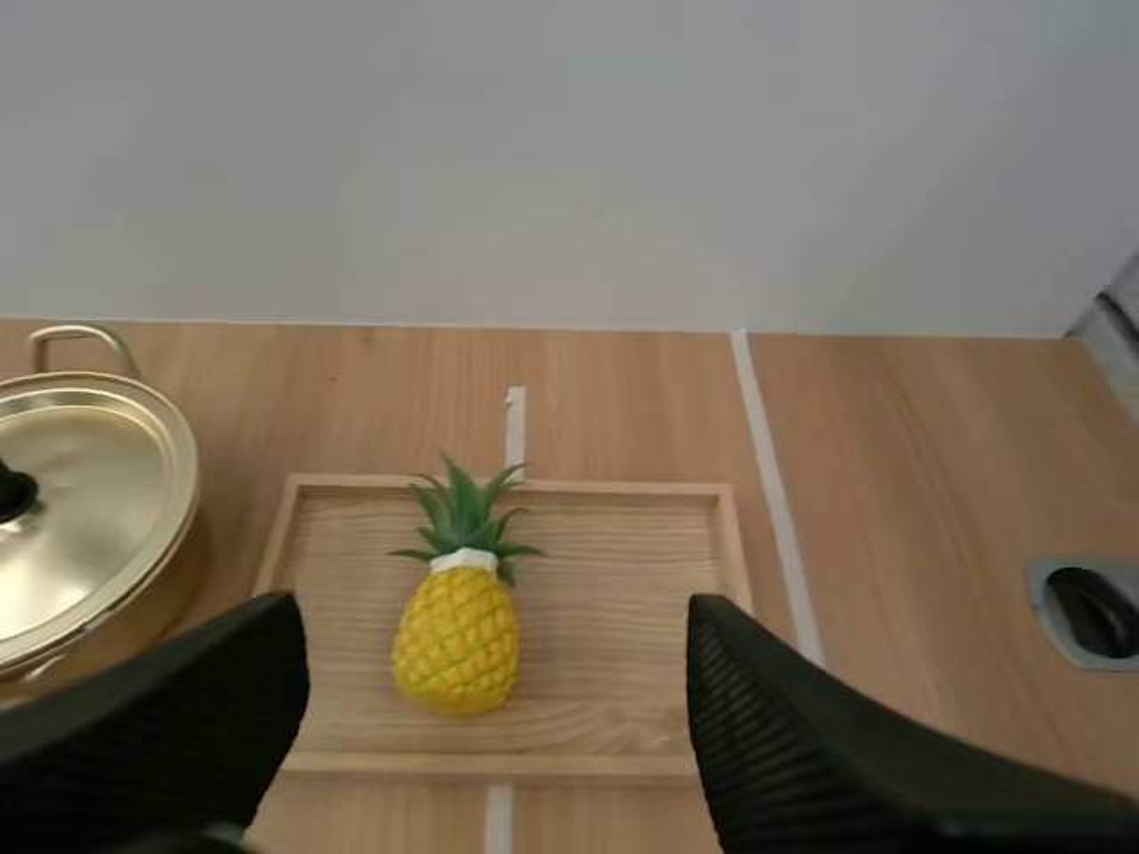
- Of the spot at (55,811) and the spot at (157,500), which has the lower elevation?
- the spot at (157,500)
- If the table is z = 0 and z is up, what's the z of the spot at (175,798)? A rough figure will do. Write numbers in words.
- twenty-seven centimetres
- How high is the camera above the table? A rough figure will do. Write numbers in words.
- thirty-six centimetres
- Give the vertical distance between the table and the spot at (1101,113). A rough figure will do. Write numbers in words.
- seventeen centimetres
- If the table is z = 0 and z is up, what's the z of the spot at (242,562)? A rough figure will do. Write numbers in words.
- zero centimetres
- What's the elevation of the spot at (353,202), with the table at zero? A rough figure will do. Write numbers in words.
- ten centimetres
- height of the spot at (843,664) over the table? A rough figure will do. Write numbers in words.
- zero centimetres
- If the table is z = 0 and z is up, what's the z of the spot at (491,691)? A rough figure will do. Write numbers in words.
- five centimetres
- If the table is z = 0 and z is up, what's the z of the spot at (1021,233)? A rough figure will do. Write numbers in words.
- nine centimetres
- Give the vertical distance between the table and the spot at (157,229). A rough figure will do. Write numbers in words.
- eight centimetres
